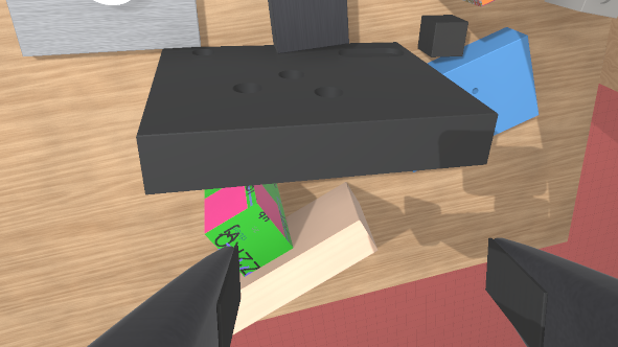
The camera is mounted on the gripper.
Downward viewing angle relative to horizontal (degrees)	57
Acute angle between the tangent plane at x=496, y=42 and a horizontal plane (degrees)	90
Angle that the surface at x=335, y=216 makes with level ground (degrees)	67
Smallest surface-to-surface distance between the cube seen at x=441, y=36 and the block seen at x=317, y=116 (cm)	1.8
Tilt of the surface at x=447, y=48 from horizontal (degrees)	0
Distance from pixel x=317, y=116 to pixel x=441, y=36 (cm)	16.0
